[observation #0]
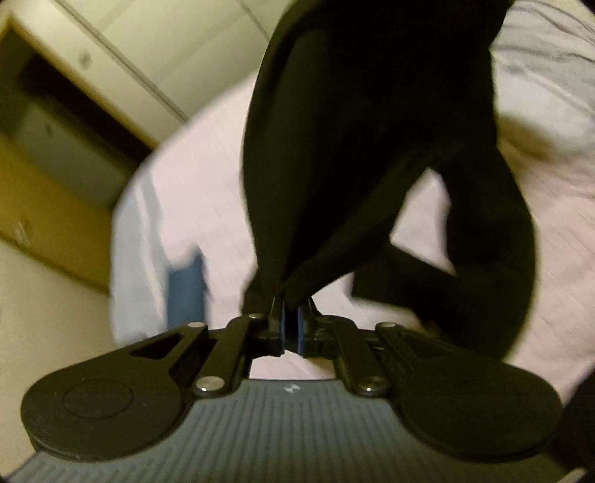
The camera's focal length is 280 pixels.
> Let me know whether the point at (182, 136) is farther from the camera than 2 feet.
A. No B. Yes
B.
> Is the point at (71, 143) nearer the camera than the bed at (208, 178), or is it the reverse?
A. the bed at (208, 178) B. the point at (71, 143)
A.
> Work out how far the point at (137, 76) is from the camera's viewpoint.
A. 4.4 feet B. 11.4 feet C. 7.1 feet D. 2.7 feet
A.
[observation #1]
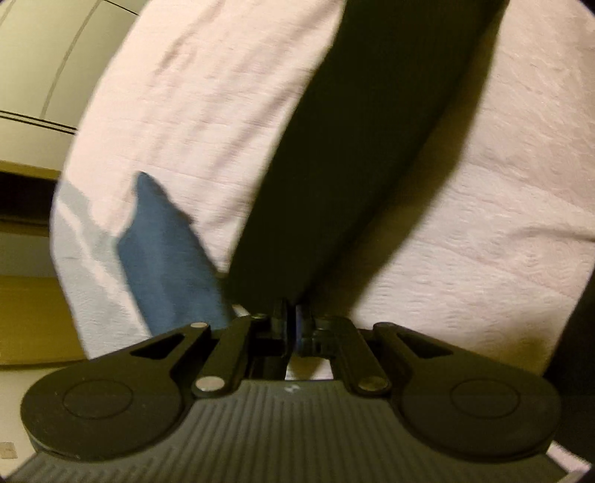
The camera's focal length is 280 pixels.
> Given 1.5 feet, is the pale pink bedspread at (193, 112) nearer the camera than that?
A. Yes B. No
A.
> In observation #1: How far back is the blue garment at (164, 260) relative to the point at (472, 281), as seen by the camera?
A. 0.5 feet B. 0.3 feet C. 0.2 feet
A.
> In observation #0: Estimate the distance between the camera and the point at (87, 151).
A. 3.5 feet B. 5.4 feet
B.
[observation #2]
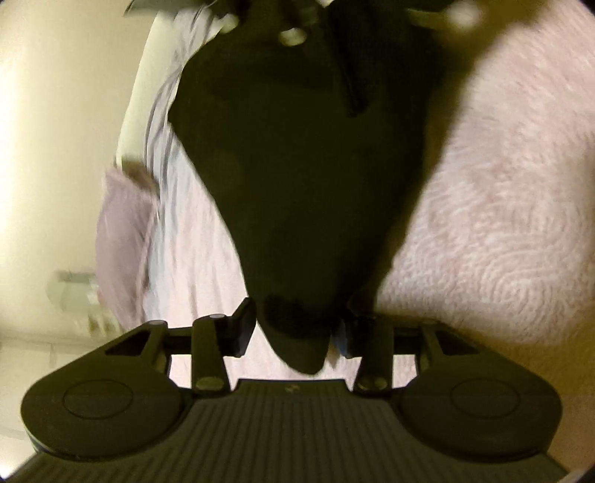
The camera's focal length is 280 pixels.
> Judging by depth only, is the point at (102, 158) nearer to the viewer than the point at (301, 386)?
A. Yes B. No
B.
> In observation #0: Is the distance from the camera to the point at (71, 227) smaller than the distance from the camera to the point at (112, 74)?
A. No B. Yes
A.
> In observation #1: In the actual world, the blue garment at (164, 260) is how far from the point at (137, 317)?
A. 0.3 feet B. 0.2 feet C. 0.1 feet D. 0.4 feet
D.
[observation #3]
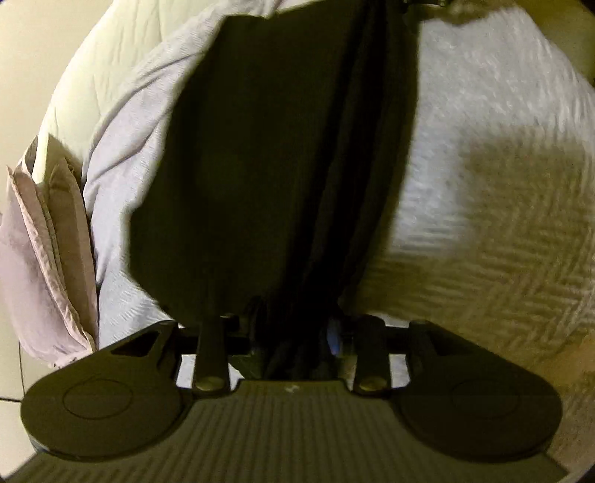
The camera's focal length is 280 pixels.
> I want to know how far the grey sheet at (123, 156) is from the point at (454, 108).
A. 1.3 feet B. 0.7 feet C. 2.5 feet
A.
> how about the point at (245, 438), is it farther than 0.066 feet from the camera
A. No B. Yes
B.
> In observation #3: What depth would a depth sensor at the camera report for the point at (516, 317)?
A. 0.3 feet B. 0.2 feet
A.
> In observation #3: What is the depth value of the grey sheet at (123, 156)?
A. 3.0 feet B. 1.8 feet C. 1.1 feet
C.
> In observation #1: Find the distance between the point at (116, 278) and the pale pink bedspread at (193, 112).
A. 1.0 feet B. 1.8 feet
A.
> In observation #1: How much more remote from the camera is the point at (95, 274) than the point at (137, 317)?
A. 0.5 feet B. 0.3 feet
B.
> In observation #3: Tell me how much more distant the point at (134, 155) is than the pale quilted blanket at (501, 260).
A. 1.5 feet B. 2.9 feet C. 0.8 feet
C.
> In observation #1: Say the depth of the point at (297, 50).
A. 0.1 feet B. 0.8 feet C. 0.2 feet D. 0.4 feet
B.
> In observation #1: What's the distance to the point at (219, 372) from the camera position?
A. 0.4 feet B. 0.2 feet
B.
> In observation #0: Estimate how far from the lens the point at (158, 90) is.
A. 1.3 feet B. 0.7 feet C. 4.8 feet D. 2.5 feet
C.
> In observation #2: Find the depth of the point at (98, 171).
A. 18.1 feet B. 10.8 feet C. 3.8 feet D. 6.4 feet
C.
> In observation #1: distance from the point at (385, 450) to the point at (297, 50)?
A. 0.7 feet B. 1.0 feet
B.
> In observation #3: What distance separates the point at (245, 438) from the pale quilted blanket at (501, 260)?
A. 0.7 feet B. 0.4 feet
B.
